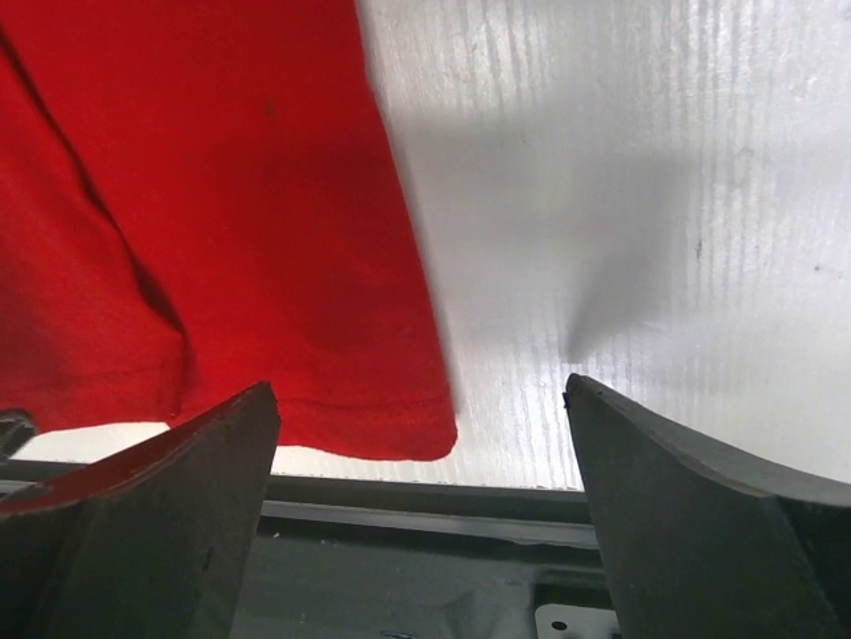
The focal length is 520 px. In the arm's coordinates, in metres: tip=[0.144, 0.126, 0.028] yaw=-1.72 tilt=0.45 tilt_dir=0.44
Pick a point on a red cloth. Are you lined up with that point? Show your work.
Red cloth: at (208, 238)
Going straight down, the gripper lands at: (436, 358)
Offset right in the picture ≈ -0.073 m
Offset up in the picture ≈ 0.035 m
Picture right, in the arm's axes = (cos(yaw), sin(yaw)) = (cos(-1.72), sin(-1.72)) = (-0.149, -0.989)
Picture up, in the arm's axes = (-sin(yaw), cos(yaw)) = (0.989, -0.149)
Move = offset right · picture right + offset up · picture up = -0.073 · (-0.149, -0.989) + 0.035 · (0.989, -0.149) = (0.045, 0.067) m
Goal = tip + move = (0.144, 0.126) + (0.045, 0.067) = (0.189, 0.193) m
Length of the move = √(0.045² + 0.067²) = 0.081 m
Lined up (within 0.02 m)? 0.081 ≥ 0.02, so no
